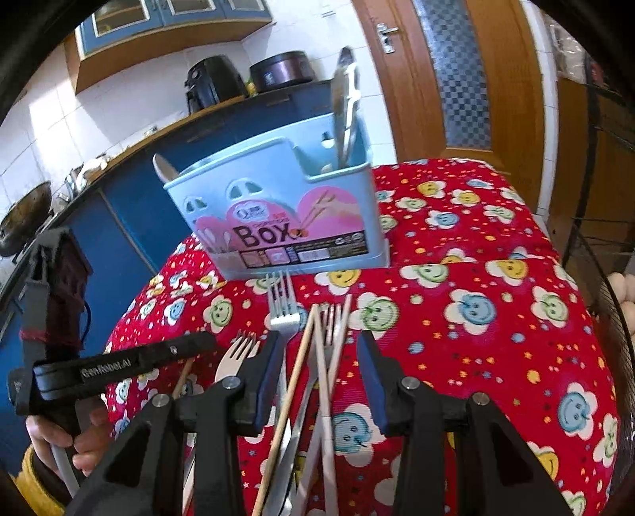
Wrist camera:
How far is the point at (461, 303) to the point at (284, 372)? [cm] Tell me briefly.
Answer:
Around 13.8 cm, point to point.
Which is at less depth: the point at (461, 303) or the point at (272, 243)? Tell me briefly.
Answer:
The point at (461, 303) is nearer.
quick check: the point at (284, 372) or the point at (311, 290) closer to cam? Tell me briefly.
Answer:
The nearer one is the point at (284, 372).
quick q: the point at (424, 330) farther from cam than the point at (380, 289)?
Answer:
No
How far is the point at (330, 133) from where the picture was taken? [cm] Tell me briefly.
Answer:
18.8 cm from the camera.
